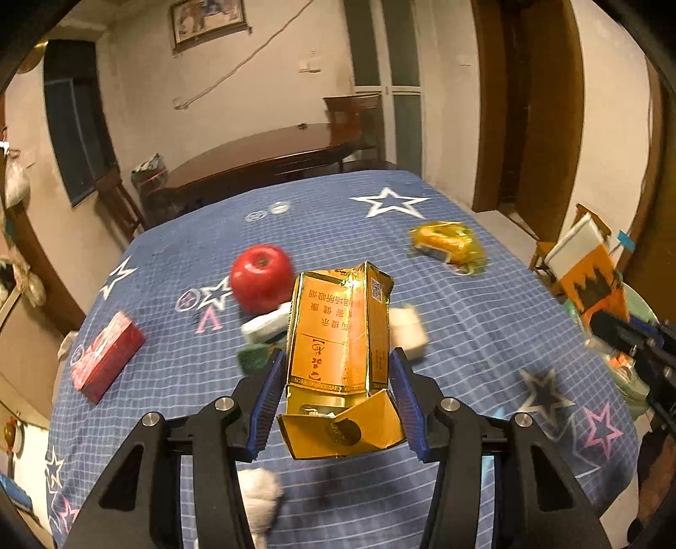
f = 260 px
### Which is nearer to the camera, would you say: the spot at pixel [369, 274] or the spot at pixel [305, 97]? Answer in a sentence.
The closer one is the spot at pixel [369, 274].

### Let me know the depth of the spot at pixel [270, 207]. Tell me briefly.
Close to 50.3cm.

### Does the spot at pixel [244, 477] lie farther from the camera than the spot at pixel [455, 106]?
no

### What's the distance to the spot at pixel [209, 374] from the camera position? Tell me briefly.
About 23.1cm from the camera.

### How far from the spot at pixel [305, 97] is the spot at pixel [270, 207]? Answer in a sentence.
The distance is about 170.7cm.

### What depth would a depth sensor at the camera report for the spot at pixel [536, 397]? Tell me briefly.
Maybe 17.3cm.

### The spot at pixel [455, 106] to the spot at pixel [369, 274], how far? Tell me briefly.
Around 232.0cm.

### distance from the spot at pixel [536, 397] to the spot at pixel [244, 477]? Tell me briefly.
25.4cm

